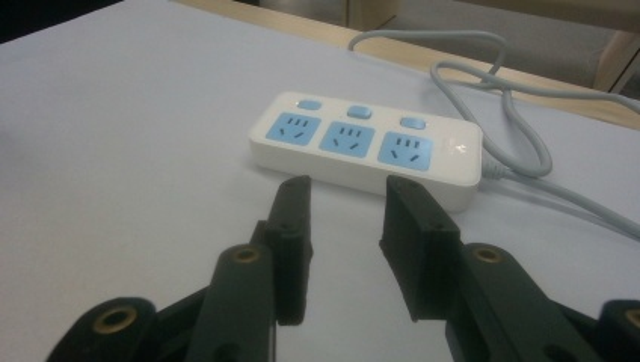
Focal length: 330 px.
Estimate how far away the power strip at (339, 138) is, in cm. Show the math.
True size ≈ 16.3 cm
Edge pixels: (261, 120), (481, 171)
Size in the image = √((481 − 261)² + (171 − 120)²) = 226 px
Depth = focal length × true size / size in the image = 330 × 16.3 / 226 = 23.8 cm
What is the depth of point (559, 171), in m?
0.253
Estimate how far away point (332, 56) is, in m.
0.386
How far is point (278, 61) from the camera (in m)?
0.383
